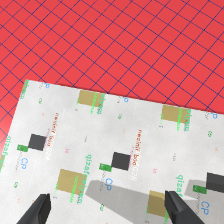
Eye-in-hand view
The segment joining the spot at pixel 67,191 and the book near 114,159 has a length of 5 centimeters.
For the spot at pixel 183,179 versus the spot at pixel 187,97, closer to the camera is the spot at pixel 183,179.
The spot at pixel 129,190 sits 15 centimeters from the camera.
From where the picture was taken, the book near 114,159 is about 16 centimeters away.
